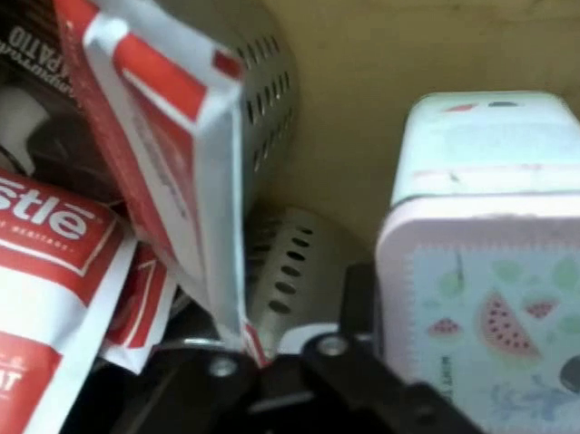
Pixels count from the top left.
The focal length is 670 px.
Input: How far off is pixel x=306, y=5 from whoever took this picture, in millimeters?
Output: about 293 millimeters
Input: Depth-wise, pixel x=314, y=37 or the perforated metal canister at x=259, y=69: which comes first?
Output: the perforated metal canister at x=259, y=69
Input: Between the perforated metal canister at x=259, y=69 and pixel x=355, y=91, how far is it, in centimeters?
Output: about 8.4 centimeters
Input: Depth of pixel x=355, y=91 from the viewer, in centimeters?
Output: about 30.3 centimeters
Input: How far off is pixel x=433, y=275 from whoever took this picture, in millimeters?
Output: about 139 millimeters
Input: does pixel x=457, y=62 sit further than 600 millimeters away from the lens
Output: no
